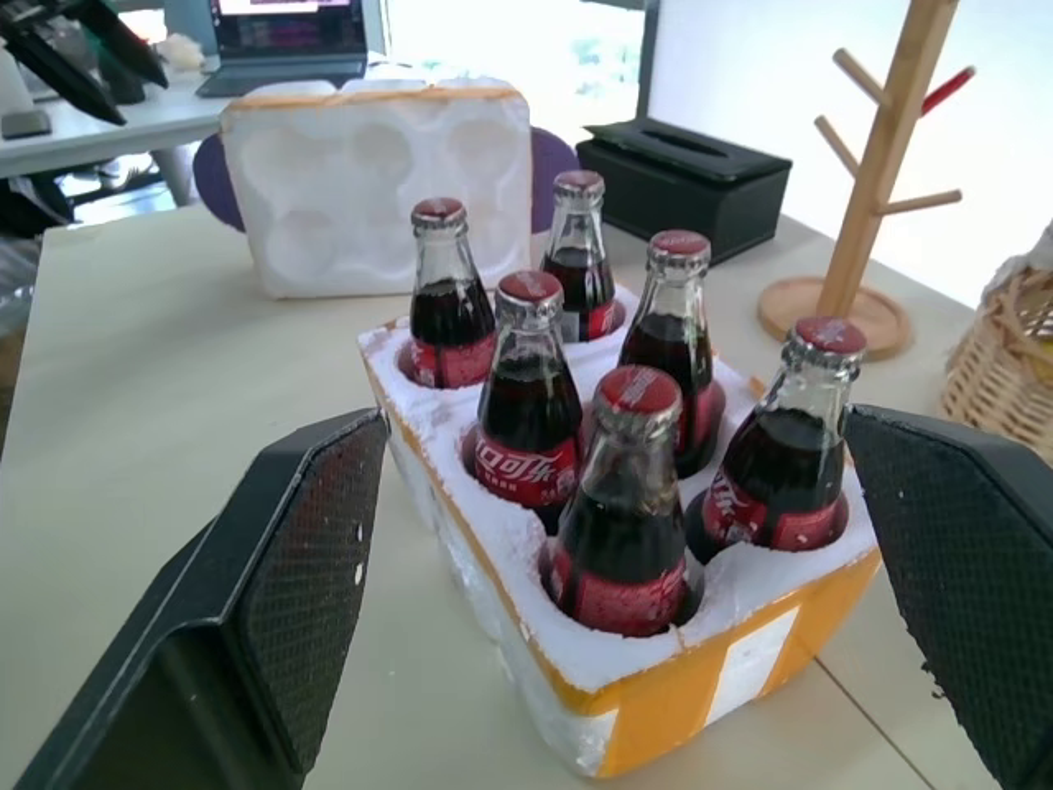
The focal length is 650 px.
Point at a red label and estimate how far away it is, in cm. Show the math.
Position in the image: (630, 609)
Edge pixels: (552, 587), (680, 599)
Apparent size = sqrt((680 - 552)^2 + (599 - 587)^2) = 129 px
Actual size ≈ 4.7 cm
Distance = focal length * actual size / apparent size = 650 * 4.7 / 129 = 23.7 cm
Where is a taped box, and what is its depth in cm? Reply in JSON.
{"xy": [616, 700], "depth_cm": 21.6}
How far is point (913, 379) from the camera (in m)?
0.500
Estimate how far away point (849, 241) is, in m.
0.544
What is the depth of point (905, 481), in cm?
8.6
